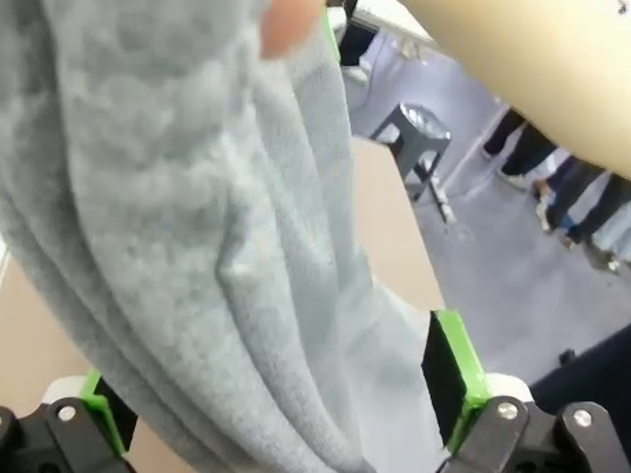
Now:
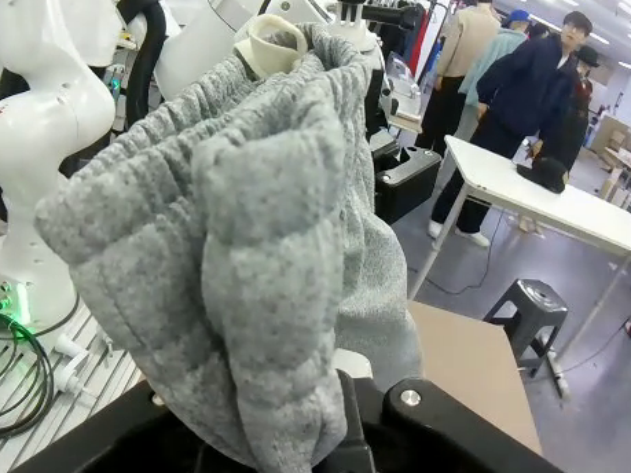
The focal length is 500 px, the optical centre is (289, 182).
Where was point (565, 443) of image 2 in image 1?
[452, 267]
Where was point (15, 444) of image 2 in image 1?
out of view
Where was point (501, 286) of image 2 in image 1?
[384, 109]
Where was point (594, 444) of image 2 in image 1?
[480, 270]
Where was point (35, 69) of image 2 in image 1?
out of view
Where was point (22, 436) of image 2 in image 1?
out of view
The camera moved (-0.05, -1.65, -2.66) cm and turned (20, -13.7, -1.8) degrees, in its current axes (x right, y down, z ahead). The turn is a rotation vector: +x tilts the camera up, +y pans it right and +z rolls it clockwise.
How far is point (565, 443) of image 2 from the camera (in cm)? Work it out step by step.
Match in image 1: (452, 267)
Lens distortion: too large to triangulate
Depth ≈ 176.8 cm
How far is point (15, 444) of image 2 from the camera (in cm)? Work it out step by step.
Match in image 1: out of view, so can't triangulate
Depth ≈ 53.8 cm
